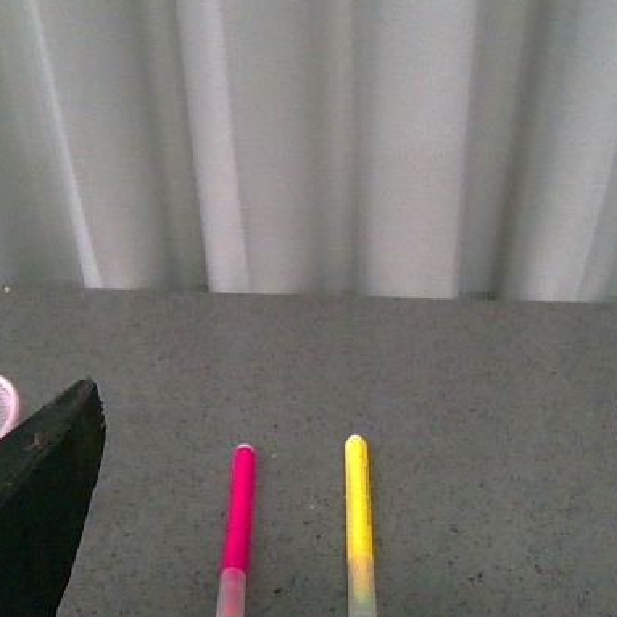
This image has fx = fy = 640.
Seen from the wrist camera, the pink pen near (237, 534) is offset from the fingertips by 5 cm to the left.
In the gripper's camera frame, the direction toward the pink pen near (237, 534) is down.
